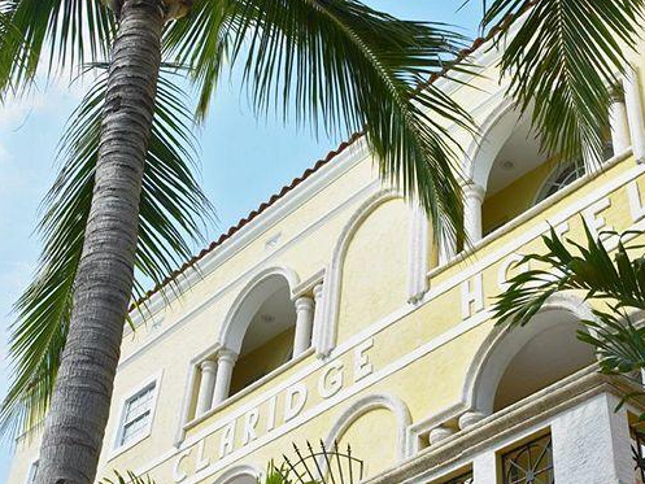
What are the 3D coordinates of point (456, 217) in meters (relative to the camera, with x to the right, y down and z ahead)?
(0.98, -0.18, 8.32)

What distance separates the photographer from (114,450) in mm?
19838

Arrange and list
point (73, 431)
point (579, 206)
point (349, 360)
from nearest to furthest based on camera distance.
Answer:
1. point (73, 431)
2. point (579, 206)
3. point (349, 360)

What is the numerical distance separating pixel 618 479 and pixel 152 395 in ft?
42.3

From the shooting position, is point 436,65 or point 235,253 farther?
point 235,253

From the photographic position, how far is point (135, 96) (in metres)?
6.82

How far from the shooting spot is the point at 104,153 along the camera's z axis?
662 centimetres

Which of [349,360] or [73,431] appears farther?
[349,360]

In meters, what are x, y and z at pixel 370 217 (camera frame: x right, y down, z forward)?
(0.72, -0.37, 16.84)

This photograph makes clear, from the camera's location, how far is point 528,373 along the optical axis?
1434 centimetres

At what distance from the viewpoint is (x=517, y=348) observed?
1297cm

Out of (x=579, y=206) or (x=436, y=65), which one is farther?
(x=579, y=206)

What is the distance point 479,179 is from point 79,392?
9.89m

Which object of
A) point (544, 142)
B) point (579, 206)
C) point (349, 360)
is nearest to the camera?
point (544, 142)

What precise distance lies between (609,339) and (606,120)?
1.31m

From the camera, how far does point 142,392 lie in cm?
2012

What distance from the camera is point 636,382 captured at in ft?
31.0

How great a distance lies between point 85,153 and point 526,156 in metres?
8.81

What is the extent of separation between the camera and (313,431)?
15.1 m

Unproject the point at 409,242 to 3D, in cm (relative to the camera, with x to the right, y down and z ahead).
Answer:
(118, 0, 1541)

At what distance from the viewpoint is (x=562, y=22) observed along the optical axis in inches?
237

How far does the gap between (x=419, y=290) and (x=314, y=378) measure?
7.22ft

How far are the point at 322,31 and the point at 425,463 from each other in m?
3.70
